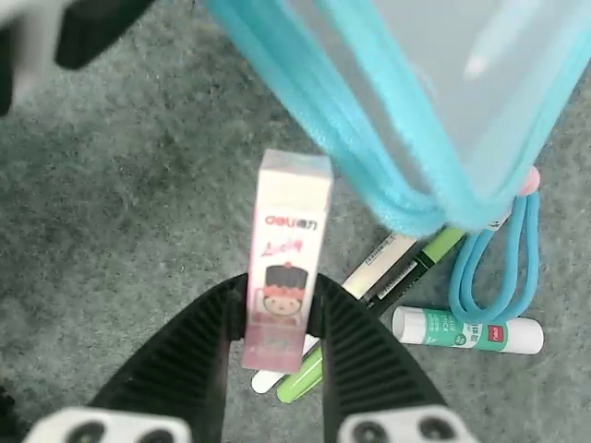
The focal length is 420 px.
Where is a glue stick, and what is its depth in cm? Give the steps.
Pixel: (466, 330)
Edge pixels: (392, 324), (543, 337)
Apparent span = sqrt((543 - 392)**2 + (337 - 324)**2) = 152 px
Physical span ~ 8.5 cm
Distance from the camera = focal length * physical span / apparent span = 420 * 8.5 / 152 = 23.5 cm
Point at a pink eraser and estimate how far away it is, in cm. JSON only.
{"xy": [287, 248], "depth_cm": 11.5}
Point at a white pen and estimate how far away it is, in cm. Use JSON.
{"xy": [379, 264], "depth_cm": 22.2}
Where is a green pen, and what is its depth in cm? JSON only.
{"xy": [433, 248], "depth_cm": 22.6}
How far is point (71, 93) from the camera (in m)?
0.196
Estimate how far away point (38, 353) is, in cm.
22.6
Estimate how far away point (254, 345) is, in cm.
12.7
